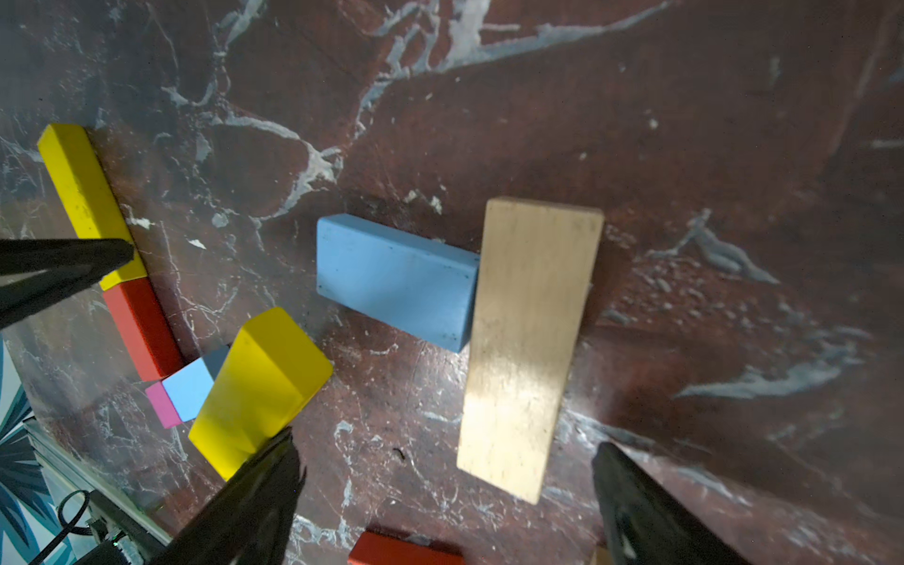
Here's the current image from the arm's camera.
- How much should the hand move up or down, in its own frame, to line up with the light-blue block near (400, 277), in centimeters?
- 4.1 centimeters up
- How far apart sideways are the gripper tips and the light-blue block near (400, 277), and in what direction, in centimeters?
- 1.5 centimeters left
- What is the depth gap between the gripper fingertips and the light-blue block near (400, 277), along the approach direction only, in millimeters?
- 30 millimeters
